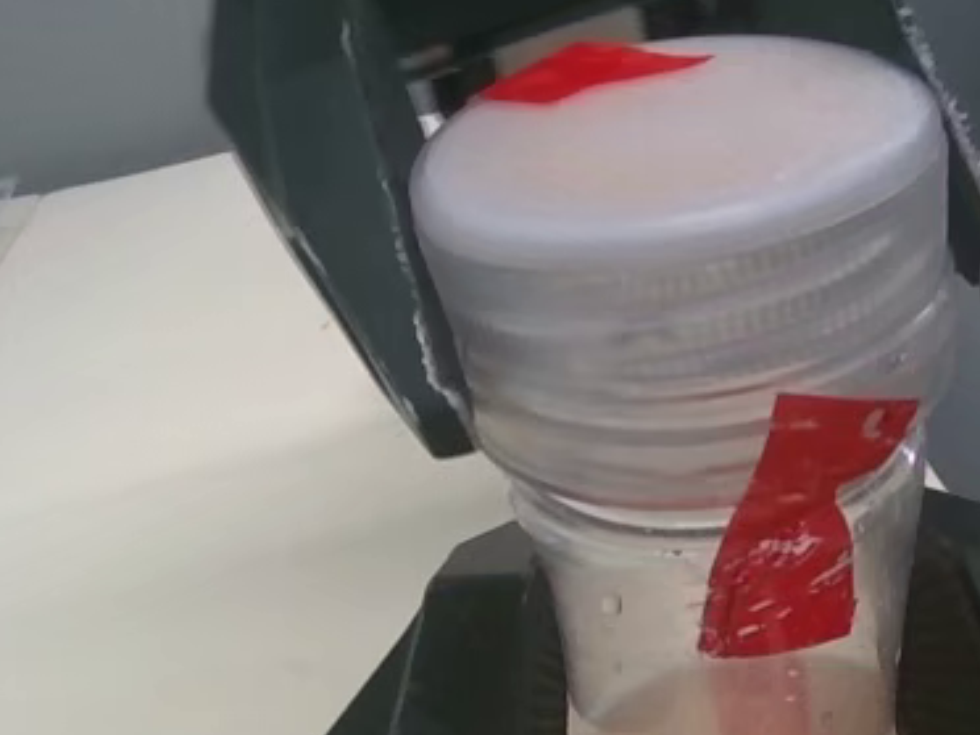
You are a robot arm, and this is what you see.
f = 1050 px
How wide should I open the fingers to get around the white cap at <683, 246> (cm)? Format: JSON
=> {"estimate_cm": 3.2}
